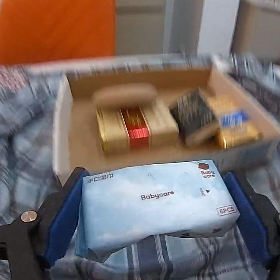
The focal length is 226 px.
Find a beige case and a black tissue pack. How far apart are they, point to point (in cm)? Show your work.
Beige case: at (123, 95), depth ~ 26.4 cm
Black tissue pack: at (195, 117), depth ~ 27.0 cm
Gap across the image ~ 8.9 cm
Depth gap = 27.0 - 26.4 = 0.6 cm
Distance = sqrt(gap across the image**2 + depth gap**2) = sqrt(8.9**2 + 0.6**2) = 8.9 cm
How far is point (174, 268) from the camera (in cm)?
13.7
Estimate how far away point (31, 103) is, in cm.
29.8
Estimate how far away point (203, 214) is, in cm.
9.2
